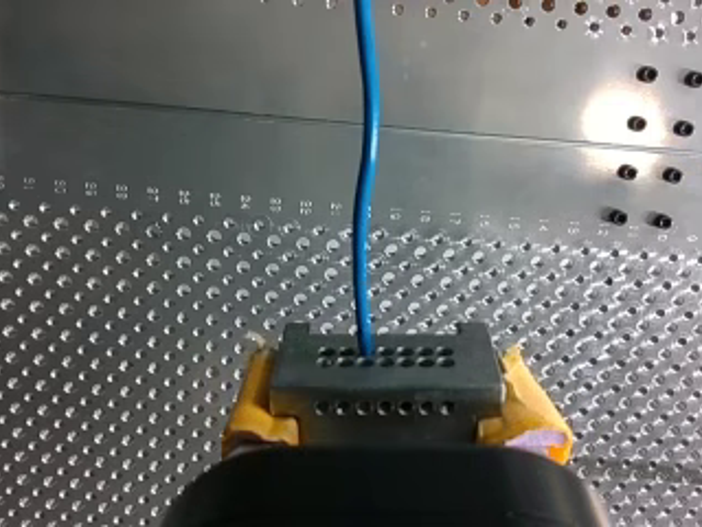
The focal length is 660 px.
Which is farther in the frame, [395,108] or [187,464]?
[187,464]

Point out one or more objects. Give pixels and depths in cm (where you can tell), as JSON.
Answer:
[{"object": "perforated table", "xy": [71, 363], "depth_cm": 47.8}, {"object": "blue cable", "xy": [369, 165]}]

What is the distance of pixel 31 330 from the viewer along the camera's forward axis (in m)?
0.468

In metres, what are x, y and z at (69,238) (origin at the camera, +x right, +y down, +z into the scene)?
(-0.188, -0.017, 0.449)

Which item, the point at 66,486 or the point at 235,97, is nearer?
the point at 235,97

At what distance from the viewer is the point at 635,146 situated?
1.389ft

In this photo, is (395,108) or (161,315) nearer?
(395,108)

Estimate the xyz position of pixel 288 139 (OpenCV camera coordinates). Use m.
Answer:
(-0.040, -0.079, 0.427)

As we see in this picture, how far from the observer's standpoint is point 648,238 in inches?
17.31

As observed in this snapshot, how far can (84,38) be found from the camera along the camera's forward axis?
41.4 cm

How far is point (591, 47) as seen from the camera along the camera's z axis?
40.7 cm

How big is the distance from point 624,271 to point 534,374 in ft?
0.313

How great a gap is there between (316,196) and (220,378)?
151 mm

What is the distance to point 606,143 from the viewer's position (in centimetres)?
42.5

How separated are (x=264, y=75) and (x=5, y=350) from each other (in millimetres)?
265

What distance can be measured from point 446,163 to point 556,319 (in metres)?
0.137

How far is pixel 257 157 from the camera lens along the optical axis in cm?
43.1

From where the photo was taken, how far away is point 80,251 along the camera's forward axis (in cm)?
45.2
